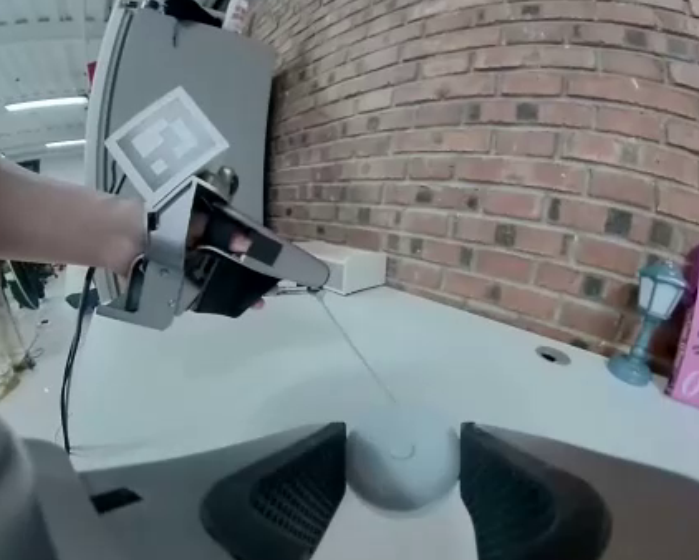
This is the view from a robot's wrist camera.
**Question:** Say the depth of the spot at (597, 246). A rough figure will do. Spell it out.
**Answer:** two hundred eighty-nine millimetres

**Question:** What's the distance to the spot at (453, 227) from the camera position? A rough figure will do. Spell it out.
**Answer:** four hundred eighty-two millimetres

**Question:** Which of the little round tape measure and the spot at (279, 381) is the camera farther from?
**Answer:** the spot at (279, 381)

